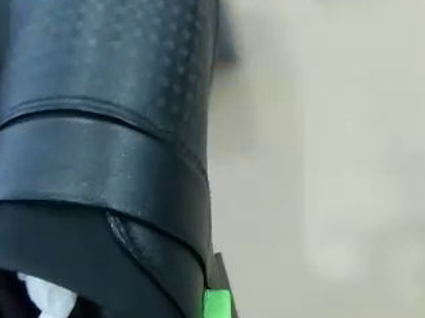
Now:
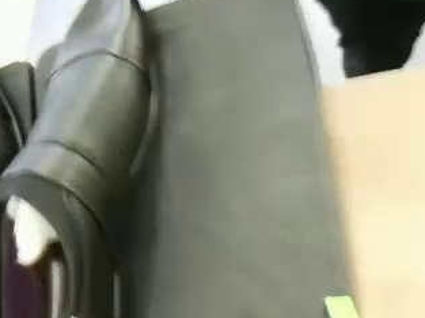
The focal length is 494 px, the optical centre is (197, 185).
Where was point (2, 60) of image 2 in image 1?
out of view
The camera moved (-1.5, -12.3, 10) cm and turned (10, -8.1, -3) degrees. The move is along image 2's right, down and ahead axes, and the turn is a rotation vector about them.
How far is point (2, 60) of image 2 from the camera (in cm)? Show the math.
In image 1: out of view, so can't triangulate
Depth ~ 207.4 cm
